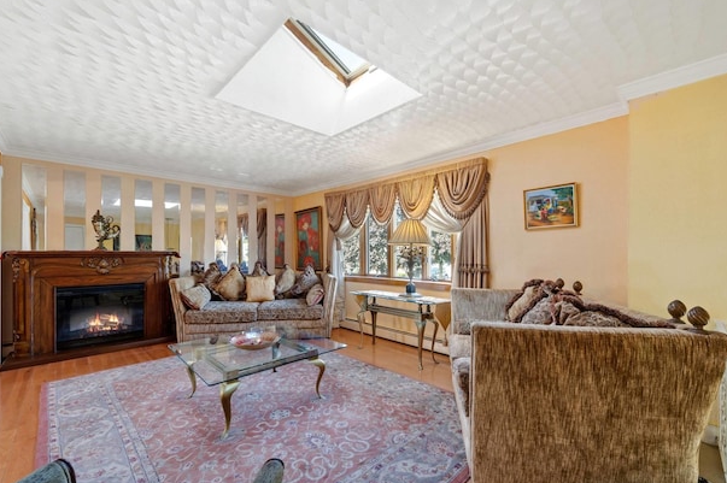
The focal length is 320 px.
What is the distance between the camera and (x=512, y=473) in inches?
60.3

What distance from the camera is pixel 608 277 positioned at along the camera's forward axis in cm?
267

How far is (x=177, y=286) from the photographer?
4207mm

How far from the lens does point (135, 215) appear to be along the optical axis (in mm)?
4632

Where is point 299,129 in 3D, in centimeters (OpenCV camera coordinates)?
(-64, -113, 319)

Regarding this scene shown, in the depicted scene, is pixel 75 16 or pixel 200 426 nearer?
pixel 75 16

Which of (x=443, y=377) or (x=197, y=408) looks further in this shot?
(x=443, y=377)

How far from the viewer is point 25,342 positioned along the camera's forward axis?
363 centimetres

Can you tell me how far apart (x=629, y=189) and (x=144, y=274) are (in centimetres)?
554

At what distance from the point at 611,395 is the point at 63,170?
587 cm

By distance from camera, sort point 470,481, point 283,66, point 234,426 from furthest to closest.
point 283,66, point 234,426, point 470,481

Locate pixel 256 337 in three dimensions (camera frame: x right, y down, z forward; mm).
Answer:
(-929, 841, 2759)

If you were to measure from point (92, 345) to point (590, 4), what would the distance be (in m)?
5.78

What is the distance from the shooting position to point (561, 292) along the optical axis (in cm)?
218

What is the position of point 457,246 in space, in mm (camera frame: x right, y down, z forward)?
(1112, 59, 3690)

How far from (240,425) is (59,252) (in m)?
3.36

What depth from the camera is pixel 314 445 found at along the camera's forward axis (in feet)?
6.60

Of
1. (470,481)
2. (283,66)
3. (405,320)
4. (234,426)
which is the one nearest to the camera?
(470,481)

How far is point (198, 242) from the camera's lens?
521cm

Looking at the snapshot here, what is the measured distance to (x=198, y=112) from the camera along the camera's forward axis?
283 cm

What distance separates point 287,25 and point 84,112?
1.97 meters

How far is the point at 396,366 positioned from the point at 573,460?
6.89 feet

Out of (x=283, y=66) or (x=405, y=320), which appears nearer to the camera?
(x=283, y=66)
